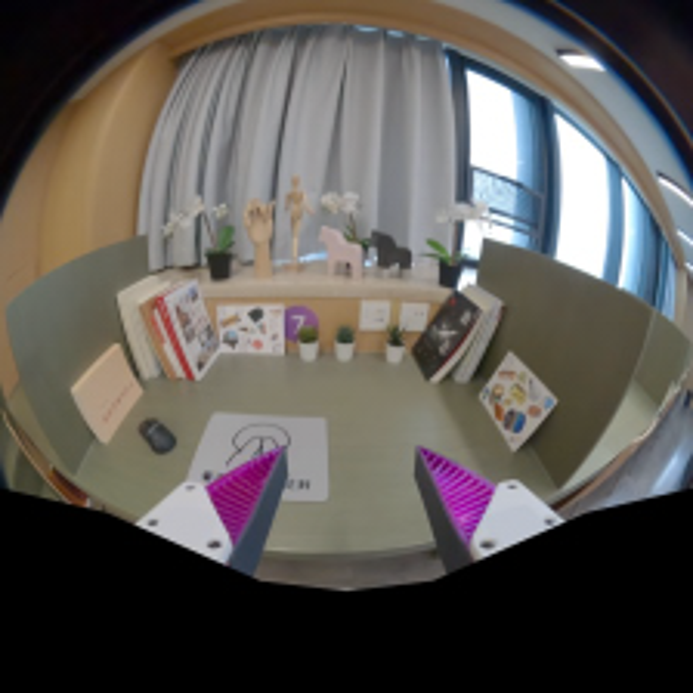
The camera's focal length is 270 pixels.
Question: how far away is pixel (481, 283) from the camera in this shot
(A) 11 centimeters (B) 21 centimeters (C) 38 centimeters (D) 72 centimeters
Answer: D

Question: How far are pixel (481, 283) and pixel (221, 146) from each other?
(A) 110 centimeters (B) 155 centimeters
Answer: A

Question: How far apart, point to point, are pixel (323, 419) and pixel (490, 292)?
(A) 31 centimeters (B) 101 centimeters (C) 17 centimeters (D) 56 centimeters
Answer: D

